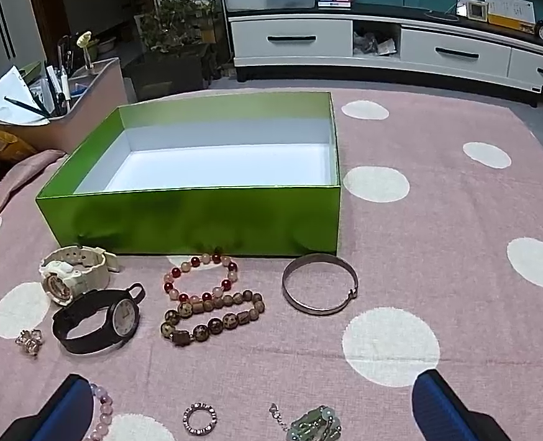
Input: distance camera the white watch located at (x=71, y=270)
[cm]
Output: approximately 28.5 centimetres
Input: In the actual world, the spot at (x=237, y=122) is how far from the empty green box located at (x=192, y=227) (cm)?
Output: approximately 20.0 centimetres
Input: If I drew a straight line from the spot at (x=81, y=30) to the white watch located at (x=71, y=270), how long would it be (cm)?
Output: approximately 329.2 centimetres
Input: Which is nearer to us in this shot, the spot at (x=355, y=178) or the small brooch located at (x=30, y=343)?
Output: the small brooch located at (x=30, y=343)
